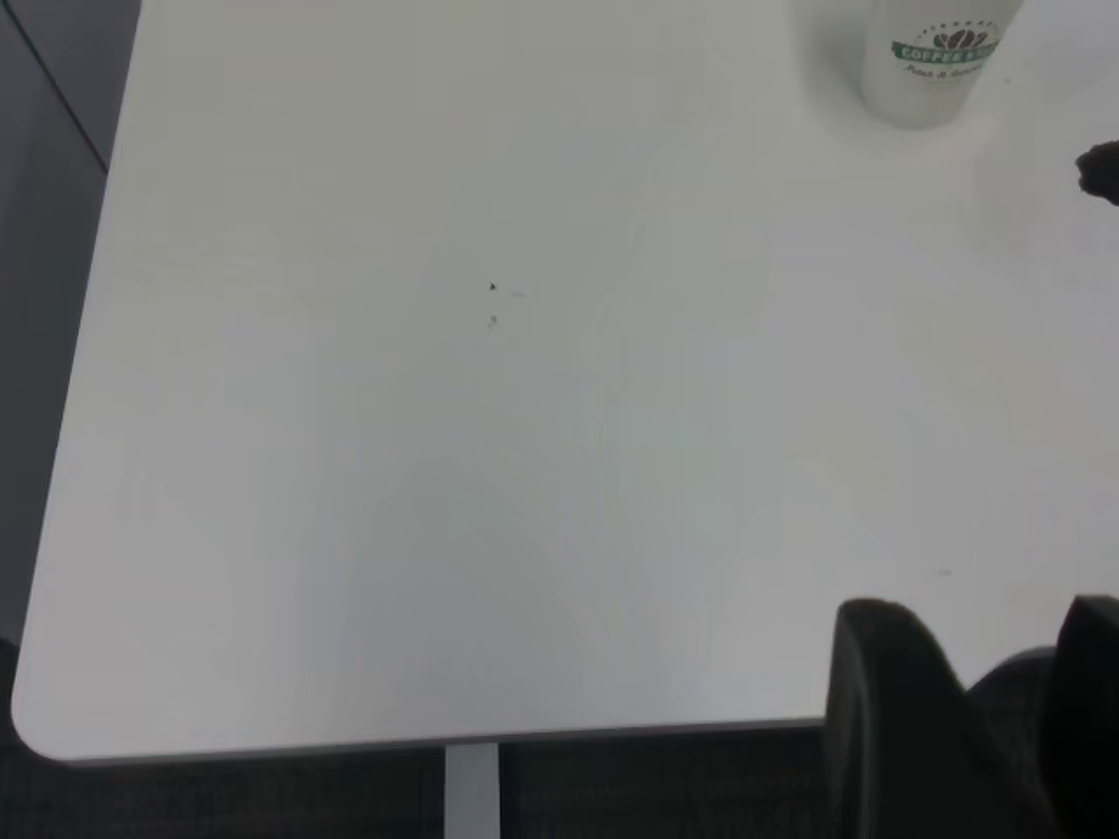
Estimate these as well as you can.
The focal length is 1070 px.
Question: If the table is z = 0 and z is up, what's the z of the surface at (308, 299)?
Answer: 0 mm

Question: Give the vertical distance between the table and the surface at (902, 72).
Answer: 37 mm

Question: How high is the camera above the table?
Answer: 452 mm

